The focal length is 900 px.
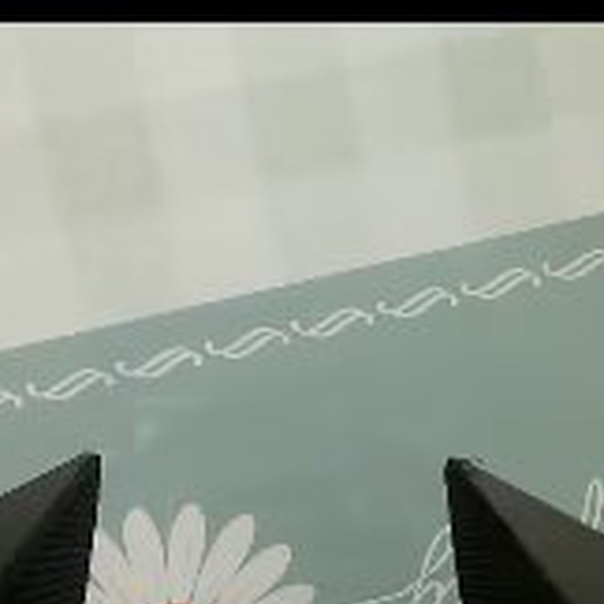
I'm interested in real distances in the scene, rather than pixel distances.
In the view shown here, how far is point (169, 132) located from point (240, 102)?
0.03 m

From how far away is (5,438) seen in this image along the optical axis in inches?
13.35

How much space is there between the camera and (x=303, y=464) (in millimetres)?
357

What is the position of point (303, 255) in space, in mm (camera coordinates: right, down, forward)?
(1, -18, 356)

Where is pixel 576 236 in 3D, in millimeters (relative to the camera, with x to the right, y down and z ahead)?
(113, -27, 373)

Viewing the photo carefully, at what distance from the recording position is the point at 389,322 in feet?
1.19

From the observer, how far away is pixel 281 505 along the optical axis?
35.6cm

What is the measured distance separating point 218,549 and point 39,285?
0.12 metres

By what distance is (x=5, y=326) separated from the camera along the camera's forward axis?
0.34 m

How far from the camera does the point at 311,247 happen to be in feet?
1.17

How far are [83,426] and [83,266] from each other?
6.2cm

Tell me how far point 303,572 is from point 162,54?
21.1 cm

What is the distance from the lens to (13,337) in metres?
0.34

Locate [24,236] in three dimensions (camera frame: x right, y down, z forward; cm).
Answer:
(-10.5, -2.5, 34.0)

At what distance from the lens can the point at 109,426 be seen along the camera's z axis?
0.34 metres

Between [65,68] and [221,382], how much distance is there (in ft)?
0.44

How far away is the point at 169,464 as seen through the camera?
0.35 metres

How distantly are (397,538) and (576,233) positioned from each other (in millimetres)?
146
